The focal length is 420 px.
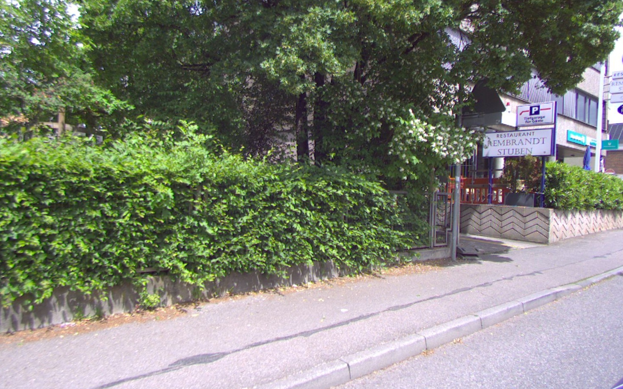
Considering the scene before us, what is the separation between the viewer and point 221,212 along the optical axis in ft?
15.8

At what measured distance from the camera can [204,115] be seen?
21.3 feet

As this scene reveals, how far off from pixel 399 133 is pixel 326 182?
1823 mm

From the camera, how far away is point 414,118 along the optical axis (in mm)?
6815

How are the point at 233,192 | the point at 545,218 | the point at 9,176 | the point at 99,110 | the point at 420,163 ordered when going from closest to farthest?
1. the point at 9,176
2. the point at 233,192
3. the point at 420,163
4. the point at 99,110
5. the point at 545,218

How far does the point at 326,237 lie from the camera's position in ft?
19.2

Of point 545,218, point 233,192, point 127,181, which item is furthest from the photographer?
point 545,218

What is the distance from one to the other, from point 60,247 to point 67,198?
1.40 ft

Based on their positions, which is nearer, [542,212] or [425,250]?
[425,250]

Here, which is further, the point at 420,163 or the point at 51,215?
the point at 420,163

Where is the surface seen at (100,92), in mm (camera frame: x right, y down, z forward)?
(-3214, -1497, 6201)

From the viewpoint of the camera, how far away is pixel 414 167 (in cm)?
727

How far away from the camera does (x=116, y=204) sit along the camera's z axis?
4.08 m

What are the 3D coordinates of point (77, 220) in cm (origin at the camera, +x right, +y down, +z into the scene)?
(-218, 24, 380)

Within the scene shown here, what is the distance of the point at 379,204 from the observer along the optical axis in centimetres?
659

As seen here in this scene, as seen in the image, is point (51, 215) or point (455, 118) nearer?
point (51, 215)

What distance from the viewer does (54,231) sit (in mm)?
3698

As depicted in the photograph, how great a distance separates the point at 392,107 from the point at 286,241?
278 centimetres

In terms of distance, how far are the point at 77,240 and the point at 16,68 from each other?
314 centimetres

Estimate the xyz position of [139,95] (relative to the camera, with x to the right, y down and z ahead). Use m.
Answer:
(-2.86, -1.58, 6.82)

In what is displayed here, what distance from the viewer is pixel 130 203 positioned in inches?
159

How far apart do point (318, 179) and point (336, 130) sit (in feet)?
6.33

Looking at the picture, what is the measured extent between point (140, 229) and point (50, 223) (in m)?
0.82
